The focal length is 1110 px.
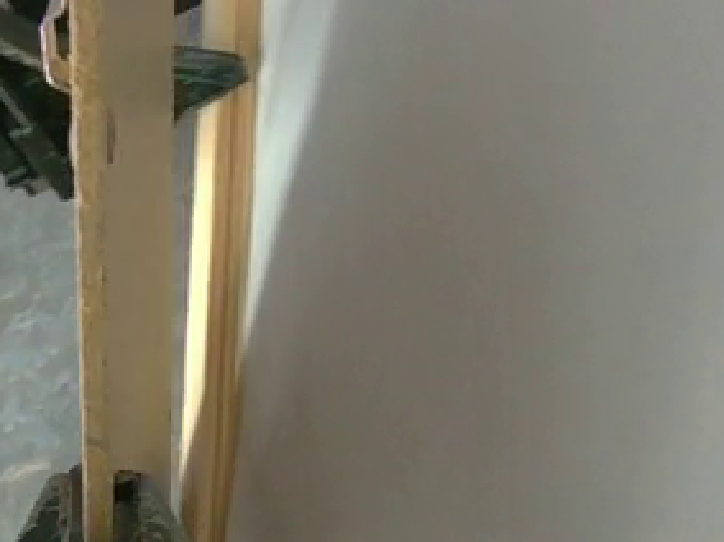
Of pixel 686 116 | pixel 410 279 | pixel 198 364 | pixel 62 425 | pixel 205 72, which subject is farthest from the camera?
pixel 62 425

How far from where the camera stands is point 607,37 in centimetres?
32.8

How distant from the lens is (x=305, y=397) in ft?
1.388

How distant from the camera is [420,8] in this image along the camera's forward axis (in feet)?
1.265

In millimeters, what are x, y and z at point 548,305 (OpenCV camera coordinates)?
(51, 11, 337)

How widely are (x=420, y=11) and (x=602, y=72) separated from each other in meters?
0.080

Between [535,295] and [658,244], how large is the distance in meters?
0.042

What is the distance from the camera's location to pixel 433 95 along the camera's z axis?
0.379 meters

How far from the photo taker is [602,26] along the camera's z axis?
329mm

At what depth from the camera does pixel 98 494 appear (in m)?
0.116

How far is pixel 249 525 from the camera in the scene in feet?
1.466

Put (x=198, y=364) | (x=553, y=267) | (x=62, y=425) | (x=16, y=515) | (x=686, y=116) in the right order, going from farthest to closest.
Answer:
(x=16, y=515) > (x=62, y=425) > (x=198, y=364) > (x=553, y=267) > (x=686, y=116)

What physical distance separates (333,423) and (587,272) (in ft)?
0.399

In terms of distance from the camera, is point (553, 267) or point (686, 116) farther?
point (553, 267)

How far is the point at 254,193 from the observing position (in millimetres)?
456

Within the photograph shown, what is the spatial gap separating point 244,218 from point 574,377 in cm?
17.4

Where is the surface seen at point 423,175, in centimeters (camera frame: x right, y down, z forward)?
(1.8, -3.1, 38.1)

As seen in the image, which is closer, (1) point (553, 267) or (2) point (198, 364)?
(1) point (553, 267)

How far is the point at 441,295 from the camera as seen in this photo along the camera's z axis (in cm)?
37.1

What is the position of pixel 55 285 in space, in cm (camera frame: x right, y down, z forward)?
(-17.2, 0.7, 60.4)

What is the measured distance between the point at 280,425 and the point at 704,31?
0.209m

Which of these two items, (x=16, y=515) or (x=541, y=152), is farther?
(x=16, y=515)

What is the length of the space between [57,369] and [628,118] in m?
0.374
